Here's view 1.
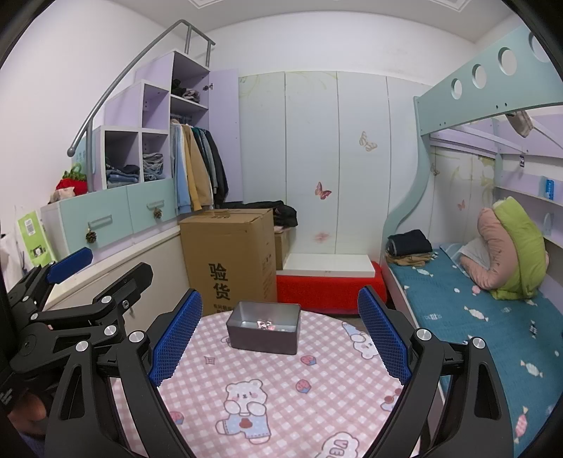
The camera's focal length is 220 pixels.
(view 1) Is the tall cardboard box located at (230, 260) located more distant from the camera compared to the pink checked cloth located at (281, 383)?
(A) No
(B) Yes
(B)
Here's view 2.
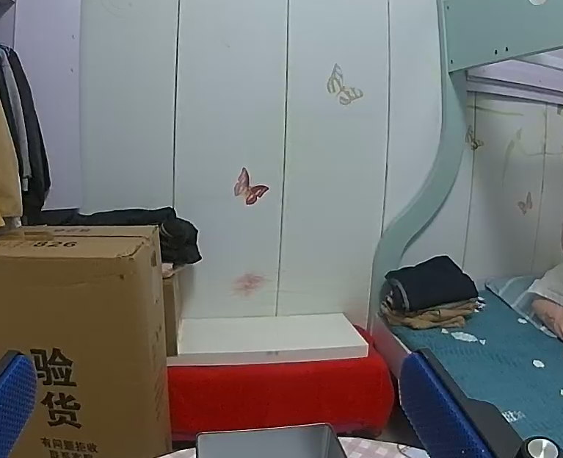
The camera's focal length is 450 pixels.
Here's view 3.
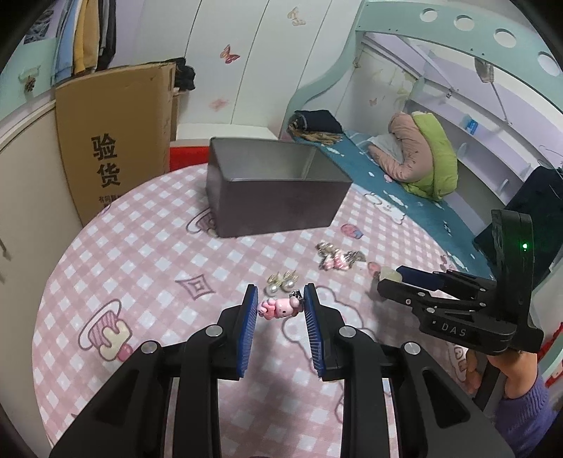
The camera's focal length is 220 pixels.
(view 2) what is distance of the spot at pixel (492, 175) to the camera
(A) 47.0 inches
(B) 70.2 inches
(B)
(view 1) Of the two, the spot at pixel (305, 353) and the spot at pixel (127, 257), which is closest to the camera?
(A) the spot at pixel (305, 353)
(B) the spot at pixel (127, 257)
(A)
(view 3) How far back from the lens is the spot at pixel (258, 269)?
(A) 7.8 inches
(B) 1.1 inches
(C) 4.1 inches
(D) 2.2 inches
(A)
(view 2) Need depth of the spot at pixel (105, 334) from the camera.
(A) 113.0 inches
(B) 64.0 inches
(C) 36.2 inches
(C)
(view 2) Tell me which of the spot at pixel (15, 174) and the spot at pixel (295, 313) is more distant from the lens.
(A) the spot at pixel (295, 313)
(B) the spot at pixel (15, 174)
(A)
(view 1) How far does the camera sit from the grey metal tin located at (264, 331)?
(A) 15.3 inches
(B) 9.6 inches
(A)
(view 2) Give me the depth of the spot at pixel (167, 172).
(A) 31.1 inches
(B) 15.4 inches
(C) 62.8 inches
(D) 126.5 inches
(C)
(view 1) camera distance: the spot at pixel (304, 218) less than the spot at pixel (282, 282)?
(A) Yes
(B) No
(B)
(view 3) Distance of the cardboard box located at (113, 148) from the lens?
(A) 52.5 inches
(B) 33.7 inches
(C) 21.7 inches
(C)
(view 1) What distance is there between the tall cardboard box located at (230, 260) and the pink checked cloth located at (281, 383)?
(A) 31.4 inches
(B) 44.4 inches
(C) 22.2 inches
(A)
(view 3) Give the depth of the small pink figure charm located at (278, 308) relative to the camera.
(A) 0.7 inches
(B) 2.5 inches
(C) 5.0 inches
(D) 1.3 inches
(C)
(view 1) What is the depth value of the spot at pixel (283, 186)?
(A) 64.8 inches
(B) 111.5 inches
(A)
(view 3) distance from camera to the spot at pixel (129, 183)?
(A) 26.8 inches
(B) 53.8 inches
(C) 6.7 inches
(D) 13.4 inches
(A)
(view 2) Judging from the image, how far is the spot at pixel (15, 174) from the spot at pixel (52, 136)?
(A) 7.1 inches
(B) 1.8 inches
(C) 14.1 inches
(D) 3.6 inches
(C)
